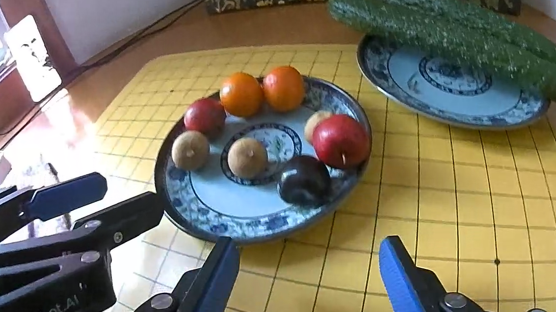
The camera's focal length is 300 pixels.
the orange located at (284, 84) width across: 2.9 centimeters
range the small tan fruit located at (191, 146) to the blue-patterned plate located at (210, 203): 4.0 centimeters
